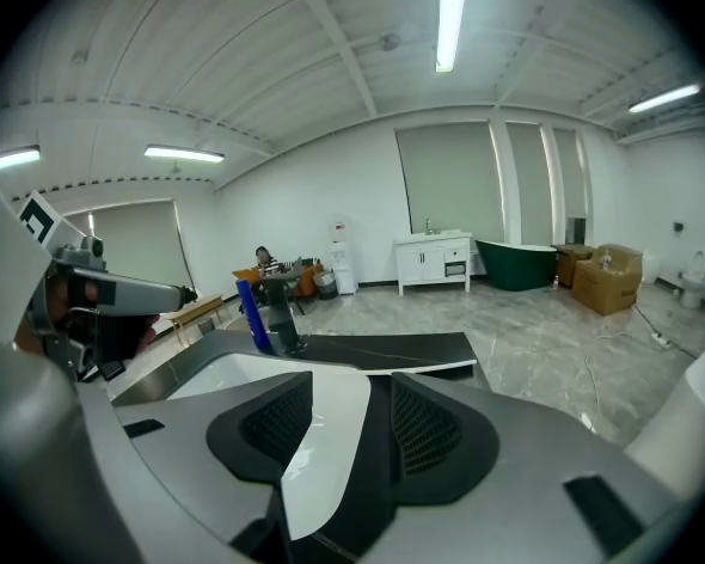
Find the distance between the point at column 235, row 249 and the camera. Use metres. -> About 3.647 metres.
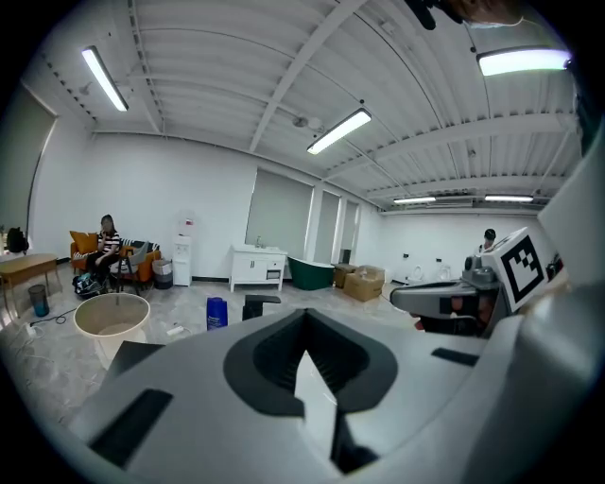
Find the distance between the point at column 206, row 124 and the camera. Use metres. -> About 1.748 metres.
